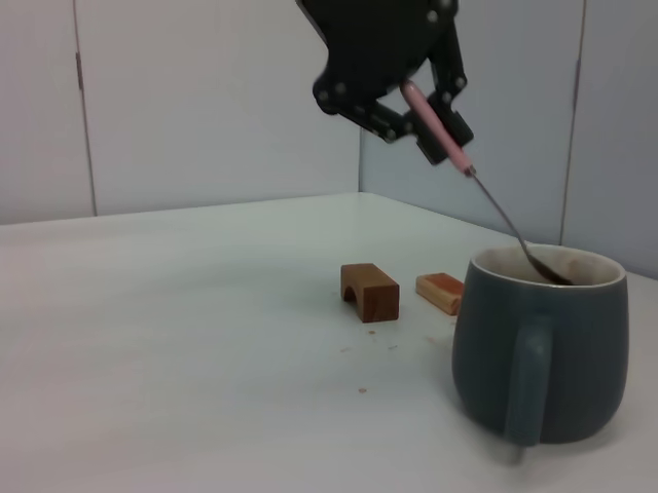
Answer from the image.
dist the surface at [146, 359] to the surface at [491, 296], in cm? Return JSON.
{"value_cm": 23.5}
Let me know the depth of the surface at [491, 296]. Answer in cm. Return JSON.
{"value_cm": 32.3}
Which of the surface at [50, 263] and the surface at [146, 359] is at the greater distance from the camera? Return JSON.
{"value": "surface at [50, 263]"}
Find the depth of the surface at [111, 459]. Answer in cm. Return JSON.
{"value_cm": 31.3}
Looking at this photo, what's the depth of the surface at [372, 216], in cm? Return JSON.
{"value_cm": 85.7}
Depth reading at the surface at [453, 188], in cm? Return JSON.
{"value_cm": 84.3}
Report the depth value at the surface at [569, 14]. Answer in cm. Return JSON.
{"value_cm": 65.6}
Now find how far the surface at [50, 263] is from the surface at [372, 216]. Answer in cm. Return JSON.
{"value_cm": 41.1}
